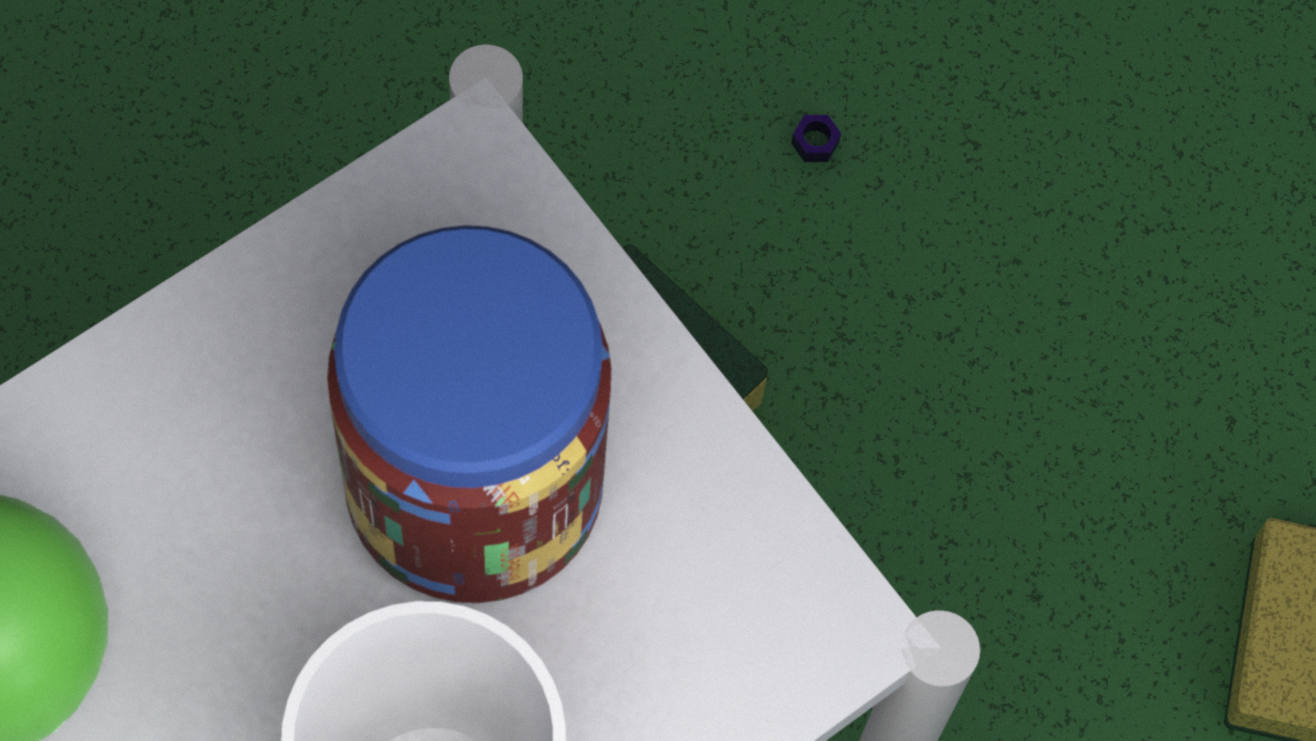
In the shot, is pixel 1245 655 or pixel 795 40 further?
pixel 795 40

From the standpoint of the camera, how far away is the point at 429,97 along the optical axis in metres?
1.366

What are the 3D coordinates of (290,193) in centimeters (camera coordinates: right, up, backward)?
(-16.6, 8.0, -134.5)

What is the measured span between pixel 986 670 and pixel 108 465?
21.37 inches

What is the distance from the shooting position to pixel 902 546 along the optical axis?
1296 mm

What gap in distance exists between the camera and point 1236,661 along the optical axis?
127.4cm

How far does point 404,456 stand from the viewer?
28.60 inches

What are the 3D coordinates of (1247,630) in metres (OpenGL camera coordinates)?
(0.250, -0.110, -1.263)

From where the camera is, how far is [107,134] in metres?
1.352

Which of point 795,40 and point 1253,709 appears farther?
point 795,40

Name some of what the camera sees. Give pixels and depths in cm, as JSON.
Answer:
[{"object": "jar", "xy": [471, 412], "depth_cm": 73.0}]

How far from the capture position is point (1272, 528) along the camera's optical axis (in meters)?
1.276

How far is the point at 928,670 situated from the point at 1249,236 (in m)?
0.590

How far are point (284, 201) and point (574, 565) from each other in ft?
1.810

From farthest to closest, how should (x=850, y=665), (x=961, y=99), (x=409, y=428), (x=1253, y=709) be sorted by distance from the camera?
1. (x=961, y=99)
2. (x=1253, y=709)
3. (x=850, y=665)
4. (x=409, y=428)

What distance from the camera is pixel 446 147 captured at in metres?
0.873

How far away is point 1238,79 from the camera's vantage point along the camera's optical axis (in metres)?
1.388

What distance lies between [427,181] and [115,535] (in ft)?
0.452
